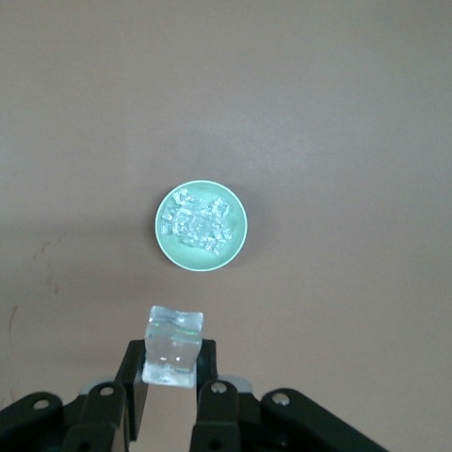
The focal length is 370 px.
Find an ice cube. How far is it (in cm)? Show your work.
Position in the image: (172, 334)
Edges: (169, 384), (176, 311)
Span in the image = sqrt((176 - 169)**2 + (384 - 311)**2) = 73 px
True span ~ 3.1 cm
Distance from the camera = focal length * true span / span in the image = 370 * 3.1 / 73 = 15.7 cm
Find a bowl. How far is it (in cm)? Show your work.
Position in the image: (196, 259)
Edges: (155, 225), (247, 225)
Span in the image = 247 - 155 = 92 px
True span ~ 13.7 cm
Distance from the camera = focal length * true span / span in the image = 370 * 13.7 / 92 = 55.1 cm
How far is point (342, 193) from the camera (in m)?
0.58
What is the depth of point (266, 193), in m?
0.58
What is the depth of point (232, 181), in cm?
57.6
